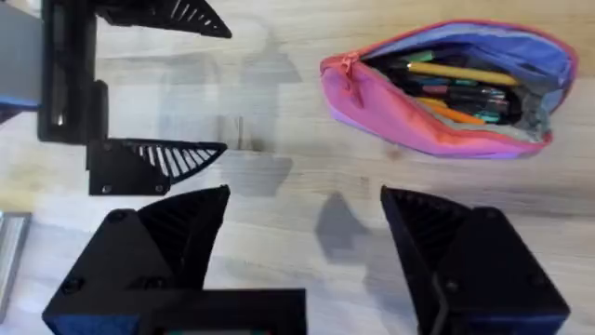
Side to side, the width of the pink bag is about 115mm.
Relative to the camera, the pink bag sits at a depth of 303mm.
